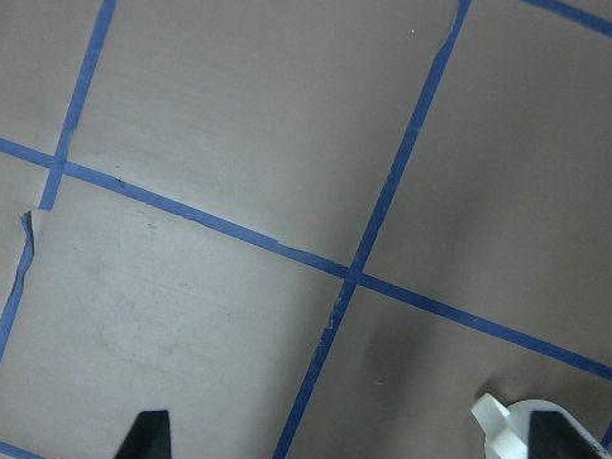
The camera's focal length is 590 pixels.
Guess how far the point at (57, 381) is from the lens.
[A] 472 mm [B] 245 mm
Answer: [A] 472 mm
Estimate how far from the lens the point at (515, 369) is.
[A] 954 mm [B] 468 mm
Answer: [B] 468 mm
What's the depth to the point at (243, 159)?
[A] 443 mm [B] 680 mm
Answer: [A] 443 mm
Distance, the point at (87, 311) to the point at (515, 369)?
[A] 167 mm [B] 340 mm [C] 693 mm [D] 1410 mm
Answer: [B] 340 mm
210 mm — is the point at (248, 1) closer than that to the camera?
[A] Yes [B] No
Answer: [B] No
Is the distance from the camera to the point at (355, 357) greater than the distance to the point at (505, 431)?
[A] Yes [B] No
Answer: [A] Yes
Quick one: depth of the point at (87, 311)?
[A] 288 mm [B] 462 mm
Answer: [B] 462 mm
